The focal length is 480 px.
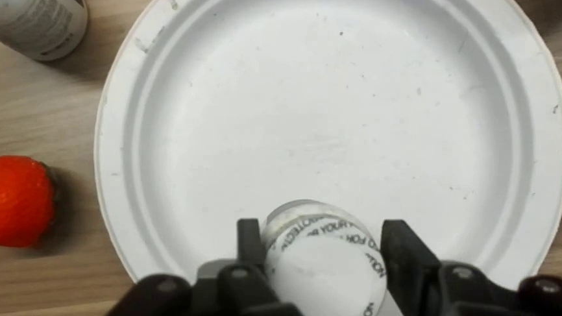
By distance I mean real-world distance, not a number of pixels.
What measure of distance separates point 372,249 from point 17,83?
0.695ft

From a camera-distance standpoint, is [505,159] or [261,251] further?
[505,159]

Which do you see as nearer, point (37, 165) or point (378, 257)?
point (378, 257)

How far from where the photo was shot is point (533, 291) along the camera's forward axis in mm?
121

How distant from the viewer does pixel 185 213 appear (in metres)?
0.238

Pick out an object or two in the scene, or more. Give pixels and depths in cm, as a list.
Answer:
- white plate (339, 109): 24.4 cm
- orange-red ball (3, 202): 20.4 cm

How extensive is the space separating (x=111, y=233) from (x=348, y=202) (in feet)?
0.385

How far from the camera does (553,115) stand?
222 mm

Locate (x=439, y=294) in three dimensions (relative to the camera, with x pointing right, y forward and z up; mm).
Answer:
(40, 123, -35)

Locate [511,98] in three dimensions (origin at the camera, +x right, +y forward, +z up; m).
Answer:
(0.104, 0.230, 0.027)

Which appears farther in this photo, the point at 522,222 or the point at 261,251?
the point at 522,222

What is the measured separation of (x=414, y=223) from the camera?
0.781 ft

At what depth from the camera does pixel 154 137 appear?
235 mm

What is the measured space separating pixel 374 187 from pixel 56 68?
18.0 cm

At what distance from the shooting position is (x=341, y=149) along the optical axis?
242 mm

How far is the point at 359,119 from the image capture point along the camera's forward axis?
24.4 centimetres

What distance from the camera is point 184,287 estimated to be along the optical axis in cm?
11.4

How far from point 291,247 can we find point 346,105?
0.114m
